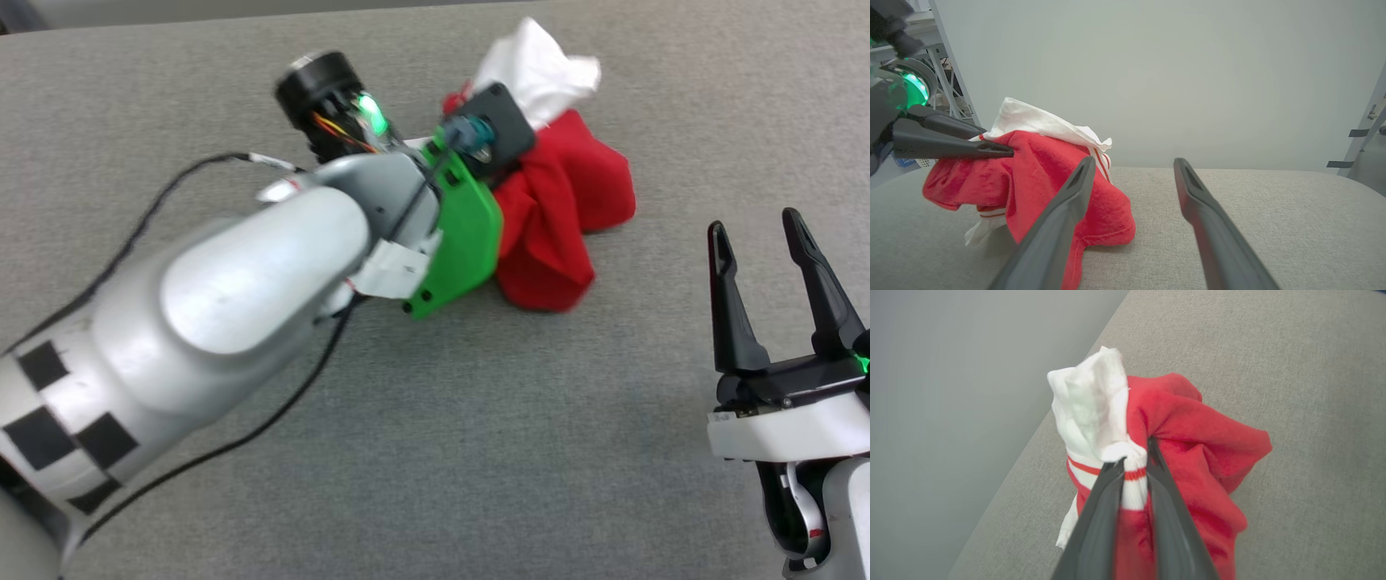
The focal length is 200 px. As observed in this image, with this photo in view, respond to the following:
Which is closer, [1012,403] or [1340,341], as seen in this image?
[1340,341]

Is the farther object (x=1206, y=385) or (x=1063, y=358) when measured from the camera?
(x=1063, y=358)

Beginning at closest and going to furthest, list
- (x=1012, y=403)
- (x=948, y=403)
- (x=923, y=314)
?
(x=923, y=314), (x=948, y=403), (x=1012, y=403)

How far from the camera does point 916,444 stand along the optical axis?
1.011 feet

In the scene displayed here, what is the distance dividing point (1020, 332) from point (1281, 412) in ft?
1.449

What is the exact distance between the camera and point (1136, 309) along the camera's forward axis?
0.347 meters

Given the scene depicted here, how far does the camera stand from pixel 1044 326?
0.410 meters

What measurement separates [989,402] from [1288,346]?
49.6 centimetres

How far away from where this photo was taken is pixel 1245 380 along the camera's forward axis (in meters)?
0.232

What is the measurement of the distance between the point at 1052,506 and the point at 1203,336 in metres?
0.300

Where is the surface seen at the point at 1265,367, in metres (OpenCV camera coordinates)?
(0.168, -0.074, 0.232)

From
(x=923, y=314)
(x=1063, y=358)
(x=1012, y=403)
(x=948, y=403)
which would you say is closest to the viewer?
(x=923, y=314)

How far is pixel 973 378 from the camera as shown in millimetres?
342

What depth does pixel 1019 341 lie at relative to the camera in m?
0.380

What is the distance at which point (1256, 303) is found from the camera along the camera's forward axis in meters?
0.280

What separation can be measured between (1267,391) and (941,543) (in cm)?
66.8

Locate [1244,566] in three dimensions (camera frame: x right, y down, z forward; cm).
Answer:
(10.0, 11.7, 16.1)

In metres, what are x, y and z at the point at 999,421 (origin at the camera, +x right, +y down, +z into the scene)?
(-0.270, -0.016, 0.415)

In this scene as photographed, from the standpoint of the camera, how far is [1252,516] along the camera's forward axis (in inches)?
6.78

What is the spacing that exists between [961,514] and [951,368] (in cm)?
32.3

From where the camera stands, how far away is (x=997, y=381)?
1.237ft

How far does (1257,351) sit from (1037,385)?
427 mm

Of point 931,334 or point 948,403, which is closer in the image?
point 931,334
